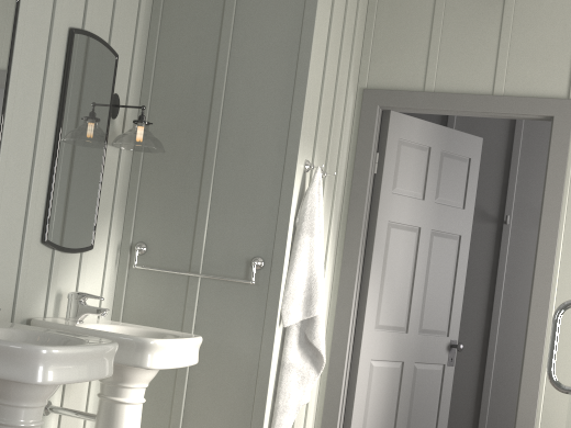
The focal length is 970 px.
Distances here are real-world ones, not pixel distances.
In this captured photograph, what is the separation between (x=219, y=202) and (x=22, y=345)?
1702mm

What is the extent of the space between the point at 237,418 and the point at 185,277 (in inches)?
25.5

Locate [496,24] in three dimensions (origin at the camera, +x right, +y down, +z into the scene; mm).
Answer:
(1030, -934, 5022)

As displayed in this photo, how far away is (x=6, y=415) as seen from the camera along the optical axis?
9.28 ft

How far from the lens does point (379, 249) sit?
5139 mm

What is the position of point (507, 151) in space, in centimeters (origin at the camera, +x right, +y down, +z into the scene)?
(135, -38, 624)

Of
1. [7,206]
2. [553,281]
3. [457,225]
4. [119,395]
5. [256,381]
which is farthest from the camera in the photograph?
[457,225]

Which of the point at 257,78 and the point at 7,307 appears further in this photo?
the point at 257,78

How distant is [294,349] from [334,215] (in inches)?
36.1

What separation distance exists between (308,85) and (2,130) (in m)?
1.43

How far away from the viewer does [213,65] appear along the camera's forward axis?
4.29 m

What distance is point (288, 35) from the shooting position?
4.21 metres

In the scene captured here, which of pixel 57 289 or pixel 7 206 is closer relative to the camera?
pixel 7 206

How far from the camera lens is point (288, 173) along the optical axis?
4.15 metres

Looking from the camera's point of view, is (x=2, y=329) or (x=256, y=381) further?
(x=256, y=381)

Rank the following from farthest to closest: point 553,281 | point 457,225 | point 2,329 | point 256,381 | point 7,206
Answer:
1. point 457,225
2. point 553,281
3. point 256,381
4. point 7,206
5. point 2,329

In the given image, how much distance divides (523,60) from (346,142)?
0.93 meters

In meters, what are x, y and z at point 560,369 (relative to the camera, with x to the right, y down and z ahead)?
(1.28, 0.74, 4.79)

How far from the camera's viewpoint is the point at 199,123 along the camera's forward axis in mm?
4277

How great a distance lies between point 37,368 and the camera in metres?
2.64

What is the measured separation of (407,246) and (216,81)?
1592mm

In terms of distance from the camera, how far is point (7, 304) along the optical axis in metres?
3.41

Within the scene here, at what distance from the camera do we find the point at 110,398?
3604 millimetres
